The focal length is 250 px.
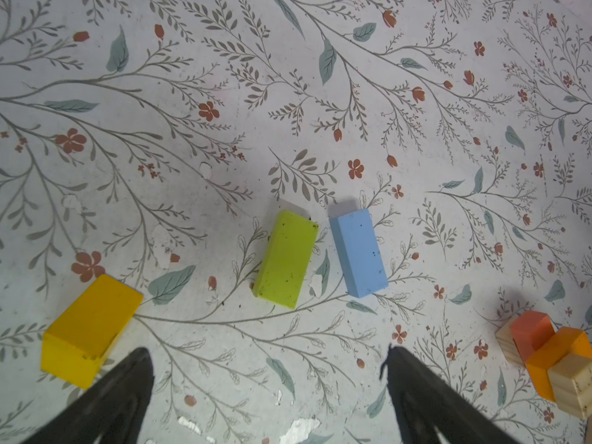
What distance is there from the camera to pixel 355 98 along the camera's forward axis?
0.751ft

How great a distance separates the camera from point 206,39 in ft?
0.608

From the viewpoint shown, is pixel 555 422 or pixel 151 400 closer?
pixel 151 400

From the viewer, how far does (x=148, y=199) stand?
161mm

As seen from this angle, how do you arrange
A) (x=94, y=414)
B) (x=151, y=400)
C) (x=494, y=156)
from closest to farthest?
(x=94, y=414) < (x=151, y=400) < (x=494, y=156)

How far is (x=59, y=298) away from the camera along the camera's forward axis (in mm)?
139

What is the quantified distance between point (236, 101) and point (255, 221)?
88 millimetres

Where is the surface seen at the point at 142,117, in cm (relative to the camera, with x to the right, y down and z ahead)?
(-10.7, -6.8, 16.4)

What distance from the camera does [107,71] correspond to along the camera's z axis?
0.521 feet

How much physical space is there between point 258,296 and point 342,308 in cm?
7.3

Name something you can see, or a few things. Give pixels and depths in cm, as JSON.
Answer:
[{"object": "wood blocks", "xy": [286, 259], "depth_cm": 17.7}]

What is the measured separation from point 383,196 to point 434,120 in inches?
3.89

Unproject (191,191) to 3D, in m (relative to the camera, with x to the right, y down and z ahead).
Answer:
(-0.075, -0.020, 0.172)

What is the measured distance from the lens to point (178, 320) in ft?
0.529

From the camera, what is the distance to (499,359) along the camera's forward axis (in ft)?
0.849

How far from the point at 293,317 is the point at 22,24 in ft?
0.852

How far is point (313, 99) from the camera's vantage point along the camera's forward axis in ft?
0.702

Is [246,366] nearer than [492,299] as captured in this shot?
Yes
